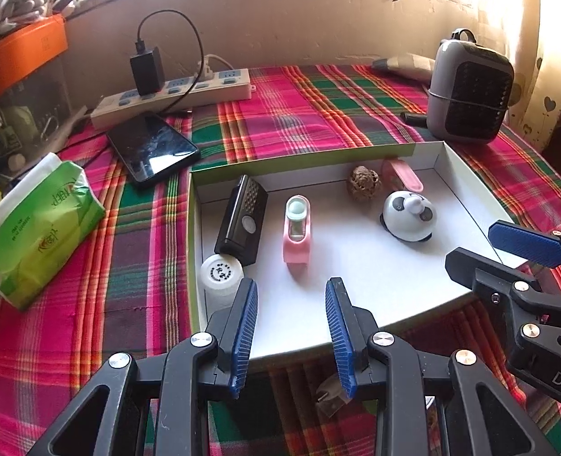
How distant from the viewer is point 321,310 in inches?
6.67

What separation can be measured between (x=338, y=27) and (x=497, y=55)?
1.135 feet

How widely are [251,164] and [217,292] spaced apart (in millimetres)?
103

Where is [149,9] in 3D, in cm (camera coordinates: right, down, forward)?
(-24.3, -39.1, 34.4)

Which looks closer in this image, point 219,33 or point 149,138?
point 149,138

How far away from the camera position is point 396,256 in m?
0.193

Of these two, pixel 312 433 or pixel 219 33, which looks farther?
pixel 219 33

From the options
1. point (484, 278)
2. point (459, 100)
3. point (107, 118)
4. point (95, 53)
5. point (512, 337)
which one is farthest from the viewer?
point (95, 53)

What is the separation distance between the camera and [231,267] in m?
0.168

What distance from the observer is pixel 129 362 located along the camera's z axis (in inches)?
2.62

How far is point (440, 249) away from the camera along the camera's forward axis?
19.4 centimetres

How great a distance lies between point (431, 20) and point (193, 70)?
54.6cm

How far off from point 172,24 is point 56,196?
39.6 cm

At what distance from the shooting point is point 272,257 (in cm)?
19.6

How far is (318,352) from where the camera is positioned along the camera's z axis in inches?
5.15

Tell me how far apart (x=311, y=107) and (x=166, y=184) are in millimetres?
218

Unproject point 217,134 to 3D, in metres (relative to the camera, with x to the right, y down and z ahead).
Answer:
(-0.074, -0.108, 0.302)

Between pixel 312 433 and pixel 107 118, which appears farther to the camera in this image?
pixel 107 118

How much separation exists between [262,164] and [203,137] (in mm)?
127

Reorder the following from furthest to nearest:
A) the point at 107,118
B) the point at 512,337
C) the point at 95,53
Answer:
the point at 95,53 → the point at 107,118 → the point at 512,337

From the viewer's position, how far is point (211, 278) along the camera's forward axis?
0.162 metres

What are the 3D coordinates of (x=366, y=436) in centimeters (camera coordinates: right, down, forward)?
(4.6, 11.8, 11.8)

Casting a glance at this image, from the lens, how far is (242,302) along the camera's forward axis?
10.1 cm
